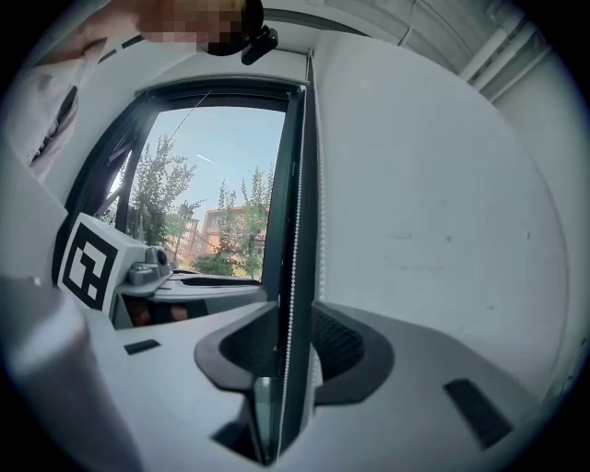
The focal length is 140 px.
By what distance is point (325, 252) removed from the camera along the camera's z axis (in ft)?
0.640

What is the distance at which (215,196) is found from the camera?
43.0 cm

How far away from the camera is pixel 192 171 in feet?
1.373

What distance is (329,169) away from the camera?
8.28 inches

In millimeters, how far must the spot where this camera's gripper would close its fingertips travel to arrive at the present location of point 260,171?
459

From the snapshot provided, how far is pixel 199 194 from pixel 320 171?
42.2cm

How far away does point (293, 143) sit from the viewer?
1.049 feet

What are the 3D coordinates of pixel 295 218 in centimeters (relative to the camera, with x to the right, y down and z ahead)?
(-0.2, -2.5, 24.6)

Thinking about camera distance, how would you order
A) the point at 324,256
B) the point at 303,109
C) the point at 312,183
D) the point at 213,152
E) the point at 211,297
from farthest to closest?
the point at 213,152 → the point at 303,109 → the point at 312,183 → the point at 324,256 → the point at 211,297

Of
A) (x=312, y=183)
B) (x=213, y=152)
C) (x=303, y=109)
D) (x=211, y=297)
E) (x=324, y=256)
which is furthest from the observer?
(x=213, y=152)

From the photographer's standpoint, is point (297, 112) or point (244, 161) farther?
point (244, 161)

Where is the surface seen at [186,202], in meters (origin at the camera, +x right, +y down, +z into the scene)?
(-0.389, -0.109, 0.413)

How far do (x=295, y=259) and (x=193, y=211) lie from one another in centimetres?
42.5

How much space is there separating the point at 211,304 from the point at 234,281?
0.066 metres

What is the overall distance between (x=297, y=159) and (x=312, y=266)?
241 millimetres

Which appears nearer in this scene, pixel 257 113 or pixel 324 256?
pixel 324 256

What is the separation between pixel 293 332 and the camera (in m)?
0.182

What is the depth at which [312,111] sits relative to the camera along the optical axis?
32.2 cm

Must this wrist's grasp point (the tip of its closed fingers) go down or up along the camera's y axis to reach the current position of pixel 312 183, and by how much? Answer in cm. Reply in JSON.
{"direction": "up", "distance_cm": 14.6}

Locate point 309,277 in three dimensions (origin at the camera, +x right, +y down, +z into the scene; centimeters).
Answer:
(2.0, 6.9, 20.8)

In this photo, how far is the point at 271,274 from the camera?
0.233 meters

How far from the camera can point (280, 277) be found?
0.236 metres

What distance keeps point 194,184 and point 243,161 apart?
20.0 cm

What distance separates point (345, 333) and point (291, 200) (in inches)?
9.79

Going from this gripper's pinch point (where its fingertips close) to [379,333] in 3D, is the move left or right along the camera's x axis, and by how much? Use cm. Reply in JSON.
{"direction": "right", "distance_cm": 4.5}

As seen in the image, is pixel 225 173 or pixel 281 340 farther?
pixel 225 173

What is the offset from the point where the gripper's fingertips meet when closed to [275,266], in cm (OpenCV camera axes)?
(-3.0, 0.6, 13.1)
